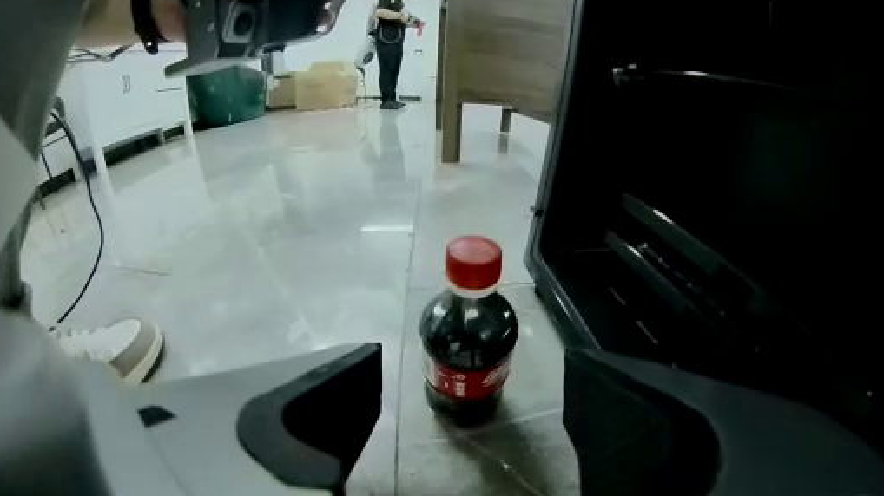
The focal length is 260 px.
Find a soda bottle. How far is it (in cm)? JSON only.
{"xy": [469, 337], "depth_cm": 13.5}
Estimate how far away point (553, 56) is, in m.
0.77
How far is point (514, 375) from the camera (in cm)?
22.3
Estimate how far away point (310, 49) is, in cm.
434.5
